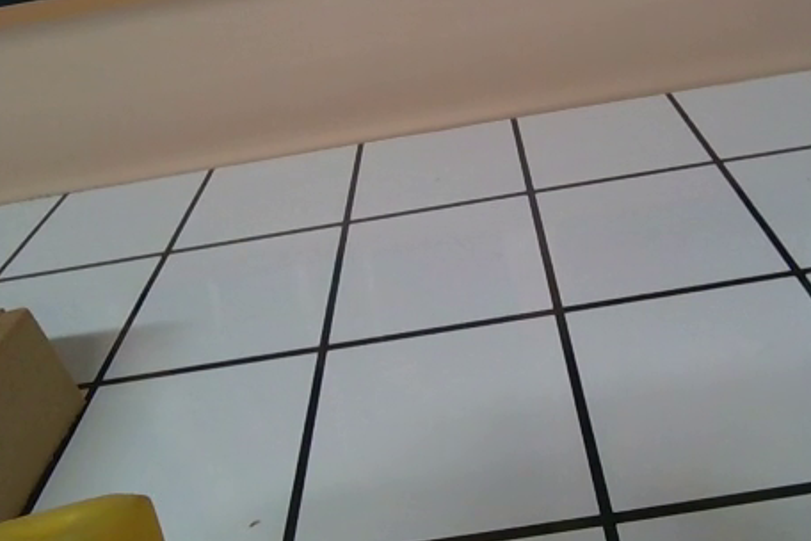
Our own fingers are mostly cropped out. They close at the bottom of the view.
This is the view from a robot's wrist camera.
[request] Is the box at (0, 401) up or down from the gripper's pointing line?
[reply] Down
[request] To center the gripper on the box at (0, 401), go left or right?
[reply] Left
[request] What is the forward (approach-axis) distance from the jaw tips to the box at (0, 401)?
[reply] 12.8 cm
